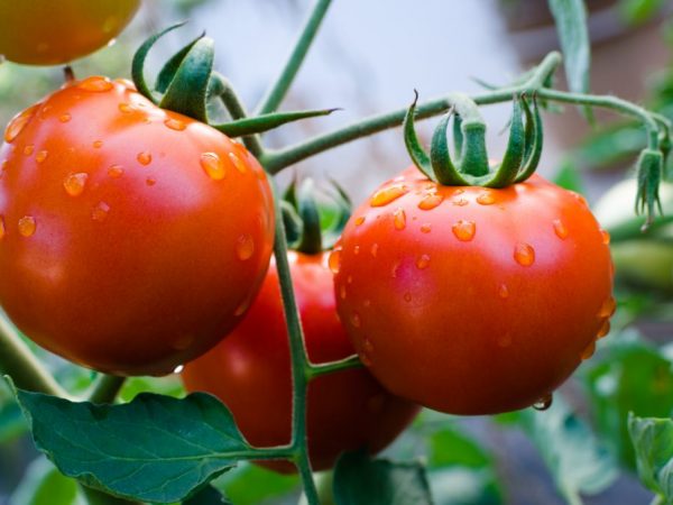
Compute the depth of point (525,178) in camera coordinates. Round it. About 12 inches.
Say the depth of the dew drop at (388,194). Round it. 12 inches.
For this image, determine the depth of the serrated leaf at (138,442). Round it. Its depth is about 12 inches.
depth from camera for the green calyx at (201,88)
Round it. The depth is 12 inches.
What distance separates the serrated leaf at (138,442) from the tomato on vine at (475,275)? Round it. Just about 3 inches.
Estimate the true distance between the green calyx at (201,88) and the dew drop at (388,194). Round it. Just about 2 inches.
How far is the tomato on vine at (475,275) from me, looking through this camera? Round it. It's roughly 11 inches from the lens.
